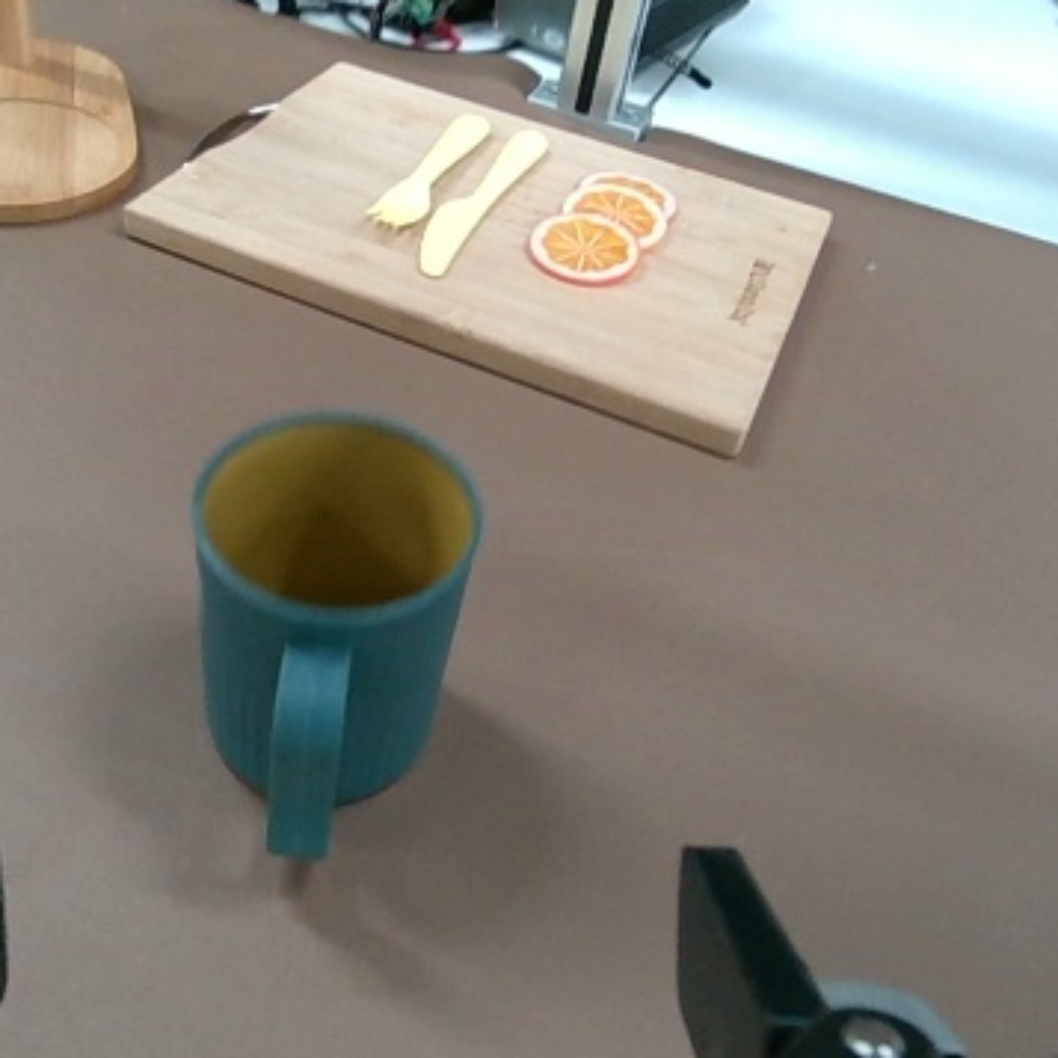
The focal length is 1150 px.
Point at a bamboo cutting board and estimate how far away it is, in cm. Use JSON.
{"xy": [671, 348], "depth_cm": 54.6}
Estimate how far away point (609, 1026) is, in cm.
32.0
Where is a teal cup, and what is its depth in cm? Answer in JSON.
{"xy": [339, 629], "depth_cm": 29.8}
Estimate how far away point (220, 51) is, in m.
0.786
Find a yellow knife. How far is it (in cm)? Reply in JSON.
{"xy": [457, 214], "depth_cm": 60.9}
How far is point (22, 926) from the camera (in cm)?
32.3
